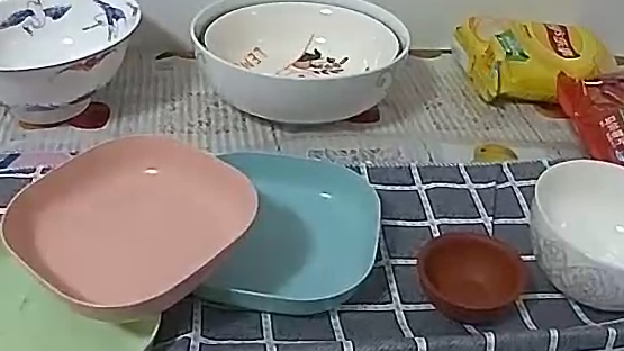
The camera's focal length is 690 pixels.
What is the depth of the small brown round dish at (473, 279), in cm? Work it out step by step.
Physical span ≈ 6.9 cm
Edge pixels: (419, 277), (525, 277)
Apparent span = 525 - 419 = 106 px
Distance from the camera = focal length · physical span / apparent span = 690 · 6.9 / 106 = 44.9 cm
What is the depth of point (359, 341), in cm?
38.5
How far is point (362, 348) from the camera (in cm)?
38.0
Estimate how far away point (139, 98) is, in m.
0.632
